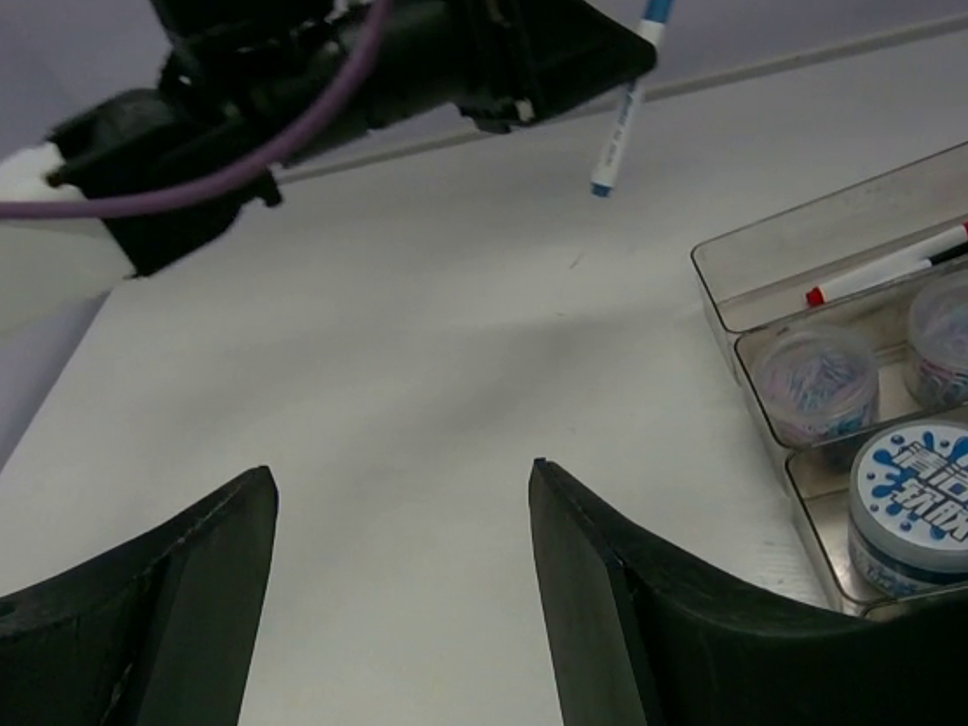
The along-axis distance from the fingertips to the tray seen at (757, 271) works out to 26.6 centimeters.
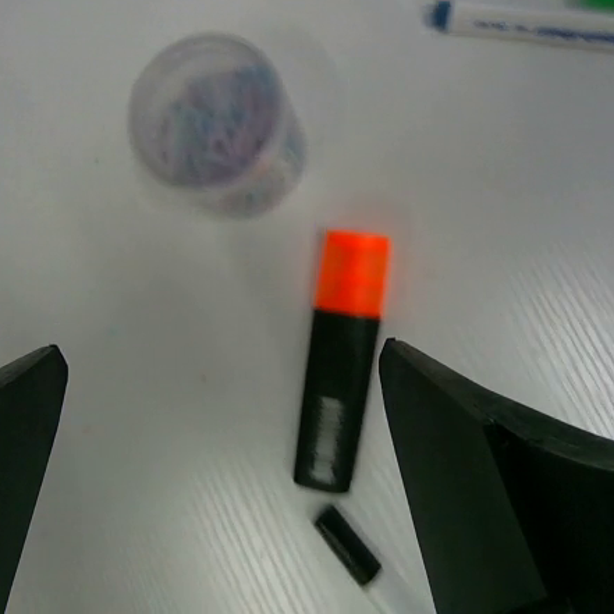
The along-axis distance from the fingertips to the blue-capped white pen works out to 12.4 centimeters.
